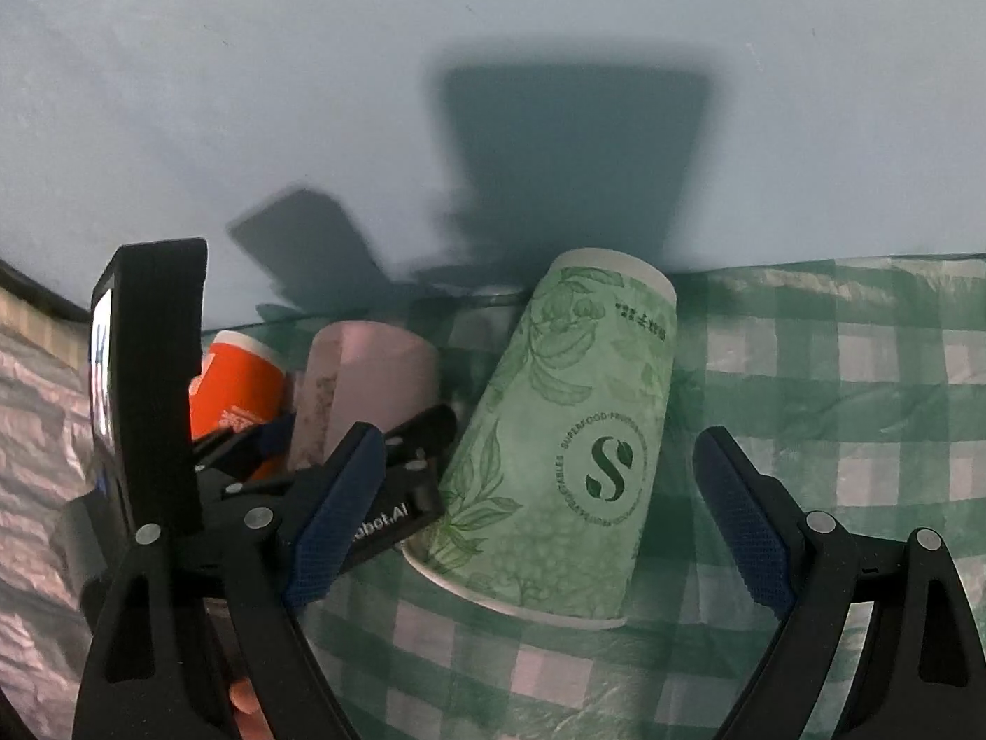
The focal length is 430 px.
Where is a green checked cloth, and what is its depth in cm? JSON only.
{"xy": [905, 395], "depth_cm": 14.8}
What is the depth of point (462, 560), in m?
0.109
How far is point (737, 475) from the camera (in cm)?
8.4
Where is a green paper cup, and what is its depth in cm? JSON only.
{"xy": [548, 480], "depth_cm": 12.0}
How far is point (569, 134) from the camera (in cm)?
13.0
